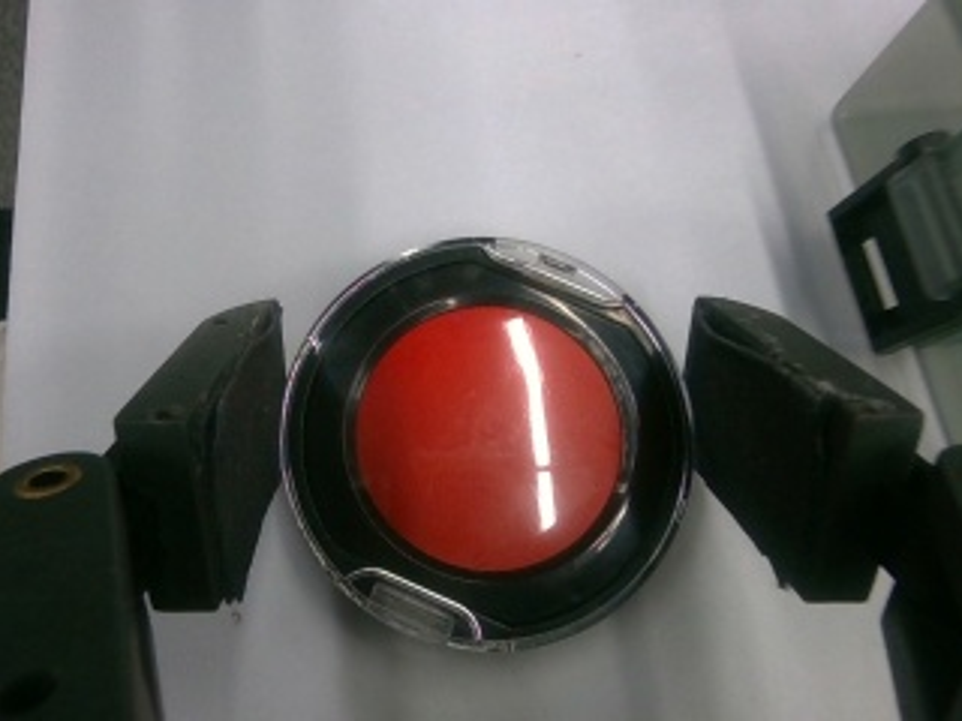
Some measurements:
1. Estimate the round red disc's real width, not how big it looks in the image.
Around 3.6 centimetres, I'd say.
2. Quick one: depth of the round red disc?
That's 8.9 centimetres.
